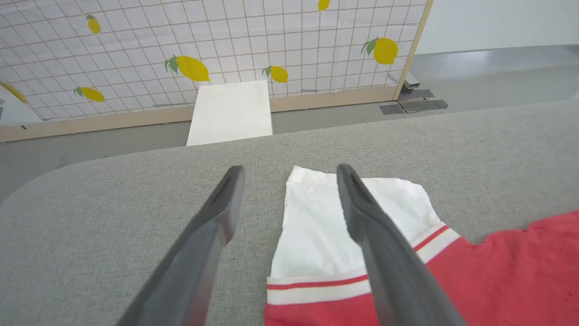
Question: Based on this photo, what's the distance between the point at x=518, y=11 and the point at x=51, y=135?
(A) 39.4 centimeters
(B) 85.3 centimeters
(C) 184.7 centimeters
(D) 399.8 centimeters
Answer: (C) 184.7 centimeters

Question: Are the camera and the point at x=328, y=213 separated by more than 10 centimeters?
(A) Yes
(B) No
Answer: (A) Yes

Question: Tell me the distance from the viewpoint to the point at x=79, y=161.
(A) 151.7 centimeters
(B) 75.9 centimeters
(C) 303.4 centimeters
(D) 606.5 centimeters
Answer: (B) 75.9 centimeters

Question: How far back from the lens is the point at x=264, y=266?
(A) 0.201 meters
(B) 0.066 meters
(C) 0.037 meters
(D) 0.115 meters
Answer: (A) 0.201 meters

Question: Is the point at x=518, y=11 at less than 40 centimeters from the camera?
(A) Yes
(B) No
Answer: (B) No

